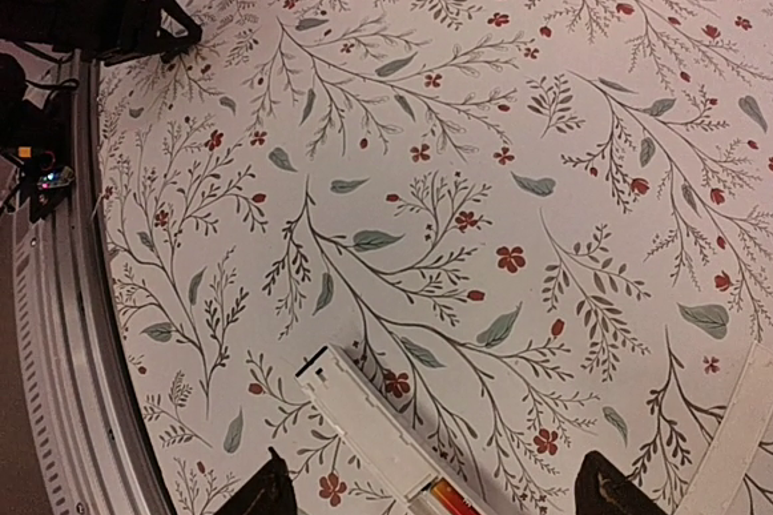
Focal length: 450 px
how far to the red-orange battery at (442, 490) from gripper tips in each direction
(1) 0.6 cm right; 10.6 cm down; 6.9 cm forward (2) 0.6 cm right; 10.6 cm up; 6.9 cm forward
1
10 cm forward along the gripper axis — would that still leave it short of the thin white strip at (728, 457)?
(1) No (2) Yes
1
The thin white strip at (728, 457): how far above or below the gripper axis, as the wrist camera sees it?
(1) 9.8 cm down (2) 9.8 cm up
1
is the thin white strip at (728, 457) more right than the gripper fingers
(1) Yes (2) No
1
